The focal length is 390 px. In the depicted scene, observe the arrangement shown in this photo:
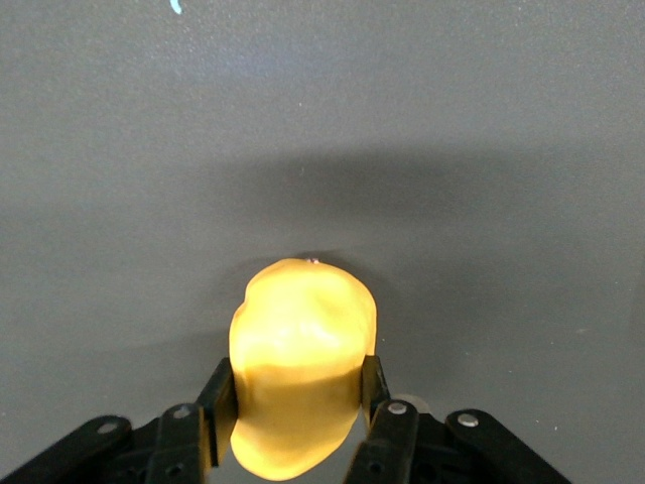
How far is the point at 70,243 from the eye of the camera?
16.7 cm

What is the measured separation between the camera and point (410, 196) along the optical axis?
170mm

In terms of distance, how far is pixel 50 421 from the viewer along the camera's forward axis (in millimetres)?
196

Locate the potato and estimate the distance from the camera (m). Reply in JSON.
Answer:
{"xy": [300, 344], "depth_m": 0.131}

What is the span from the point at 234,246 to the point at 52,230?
76 millimetres

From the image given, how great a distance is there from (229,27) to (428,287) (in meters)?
0.14

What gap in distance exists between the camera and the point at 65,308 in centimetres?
17.6

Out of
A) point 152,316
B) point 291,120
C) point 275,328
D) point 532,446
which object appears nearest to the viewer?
point 275,328

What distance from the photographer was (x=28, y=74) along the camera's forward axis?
144mm

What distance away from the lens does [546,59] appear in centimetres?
15.5

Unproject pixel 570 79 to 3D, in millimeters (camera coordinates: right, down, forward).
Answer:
(100, -68, 158)

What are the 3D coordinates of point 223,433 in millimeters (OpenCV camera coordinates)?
(-35, 64, 133)

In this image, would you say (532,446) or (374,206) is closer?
(374,206)

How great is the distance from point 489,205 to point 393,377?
0.322 ft

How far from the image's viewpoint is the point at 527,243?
18.1 centimetres

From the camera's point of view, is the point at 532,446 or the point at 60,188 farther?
the point at 532,446

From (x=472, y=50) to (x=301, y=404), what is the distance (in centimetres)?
14.8

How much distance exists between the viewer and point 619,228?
0.596 feet
